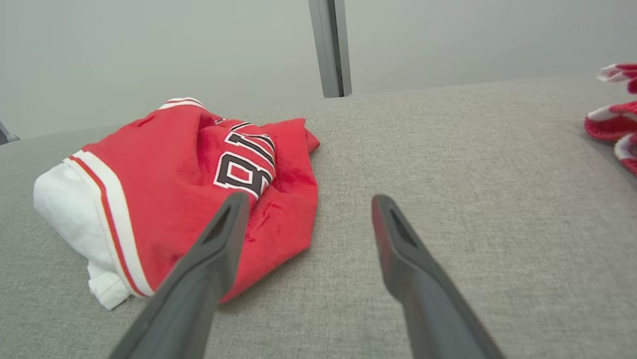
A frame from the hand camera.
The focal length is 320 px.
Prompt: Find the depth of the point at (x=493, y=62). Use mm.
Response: around 607 millimetres

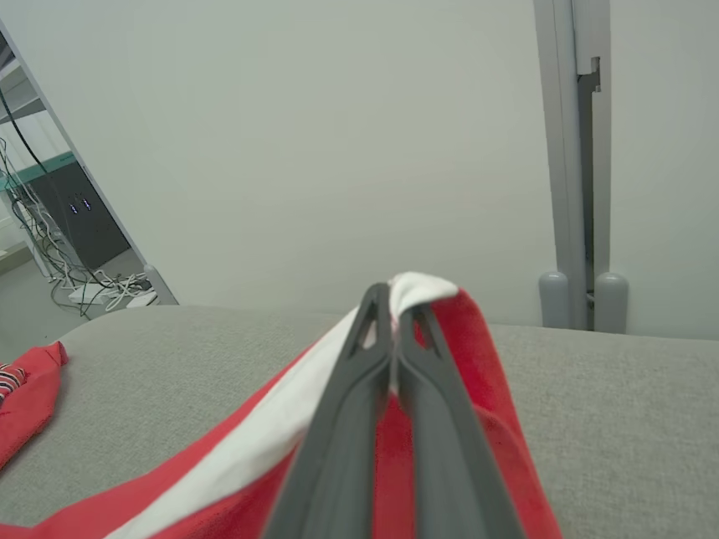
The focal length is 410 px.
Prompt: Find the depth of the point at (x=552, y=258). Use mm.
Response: around 527 millimetres

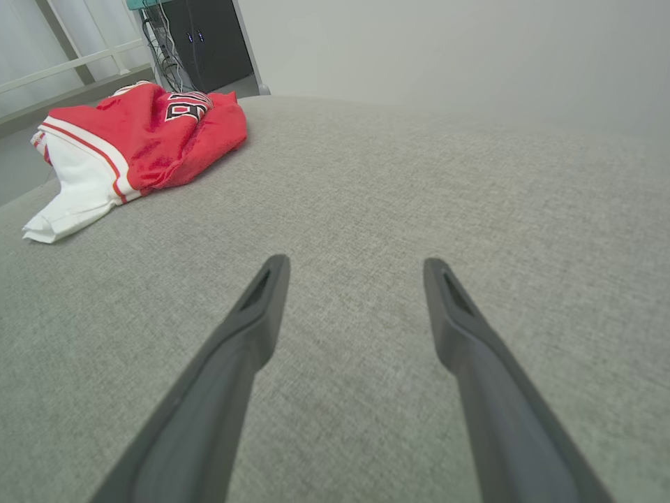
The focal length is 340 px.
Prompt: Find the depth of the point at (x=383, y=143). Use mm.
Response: around 279 millimetres

